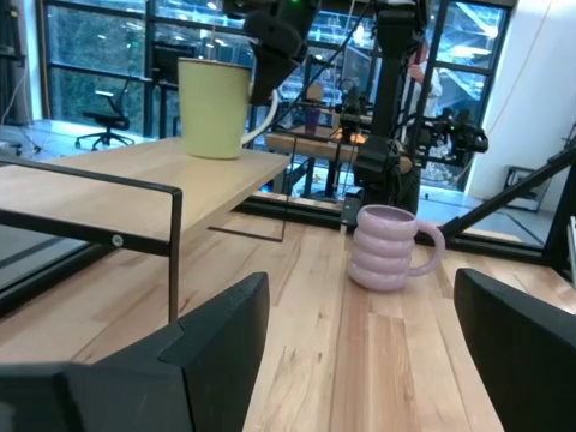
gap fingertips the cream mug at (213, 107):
0.432 meters
